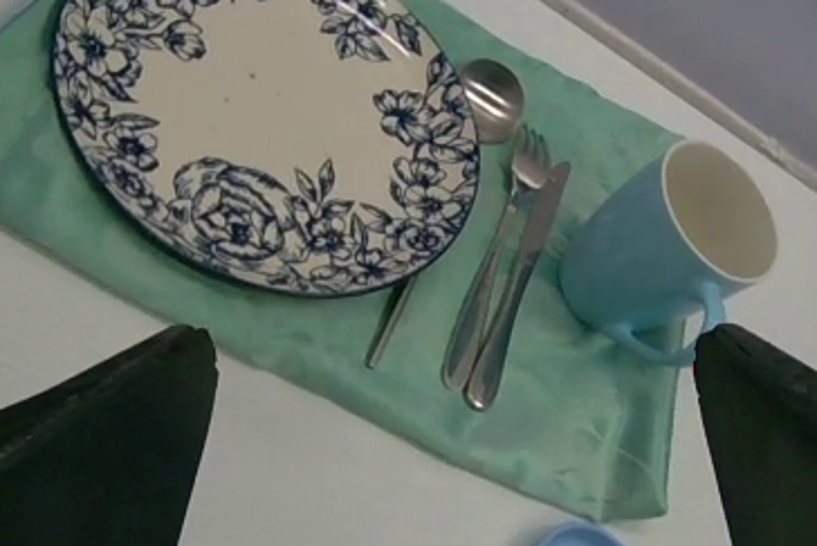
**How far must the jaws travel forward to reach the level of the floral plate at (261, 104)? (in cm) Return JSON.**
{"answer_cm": 24.8}

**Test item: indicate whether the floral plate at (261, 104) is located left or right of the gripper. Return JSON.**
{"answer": "left"}

